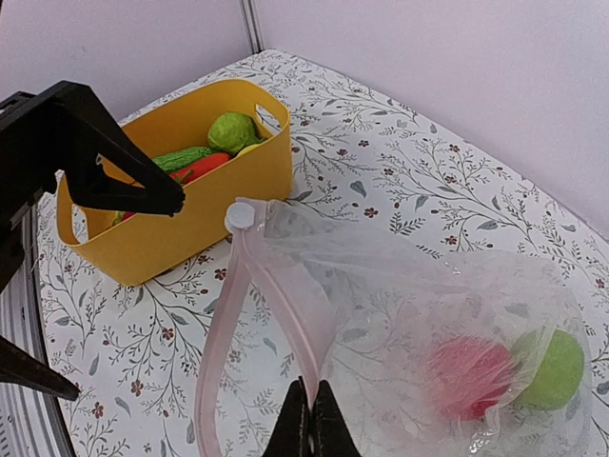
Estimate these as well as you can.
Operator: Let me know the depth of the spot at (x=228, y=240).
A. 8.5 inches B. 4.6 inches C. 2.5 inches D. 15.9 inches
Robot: D. 15.9 inches
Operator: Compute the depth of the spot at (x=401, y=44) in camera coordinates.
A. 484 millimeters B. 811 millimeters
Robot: A. 484 millimeters
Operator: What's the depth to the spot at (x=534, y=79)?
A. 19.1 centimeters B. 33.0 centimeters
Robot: B. 33.0 centimeters
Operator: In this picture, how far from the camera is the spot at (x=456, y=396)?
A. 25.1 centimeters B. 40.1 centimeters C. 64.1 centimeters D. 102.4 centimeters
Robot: A. 25.1 centimeters
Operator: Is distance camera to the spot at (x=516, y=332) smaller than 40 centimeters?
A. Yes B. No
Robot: A. Yes
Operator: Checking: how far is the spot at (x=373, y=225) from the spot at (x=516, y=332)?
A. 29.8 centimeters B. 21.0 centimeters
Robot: B. 21.0 centimeters
